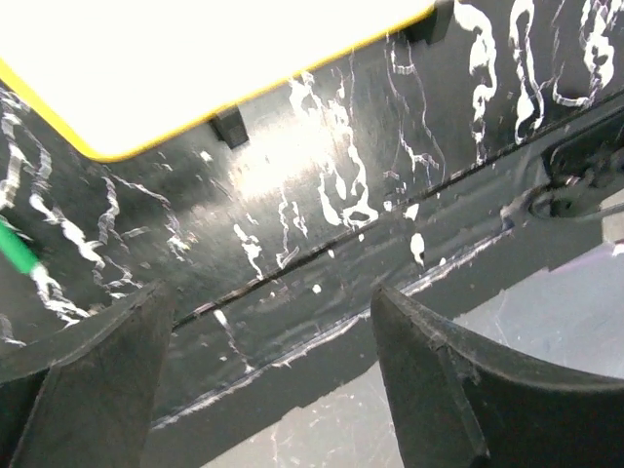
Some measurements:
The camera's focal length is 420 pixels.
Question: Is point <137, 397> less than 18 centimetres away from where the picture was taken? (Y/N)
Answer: Y

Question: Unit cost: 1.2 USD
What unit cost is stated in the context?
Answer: The stated unit cost is 1.2 USD.

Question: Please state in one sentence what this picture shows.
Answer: The picture shows a close view of a black surface with white marbled veins, with a yellow-edged white panel above it and two dark gripper fingers in the foreground.

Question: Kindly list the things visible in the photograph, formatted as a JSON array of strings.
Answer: ["white panel with a yellow edge", "black surface with white marbled veins", "green object at the left edge", "two dark gripper fingers", "dark cable-like item", "grey floor"]

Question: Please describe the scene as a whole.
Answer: A black, white-veined marbled surface fills much of the view, with a bright reflection on it and a white panel edged in yellow above. Part of a green object is visible at the left, and a grey floor can be seen below the surface's edge. Two dark gripper fingers extend into the foreground from the bottom.

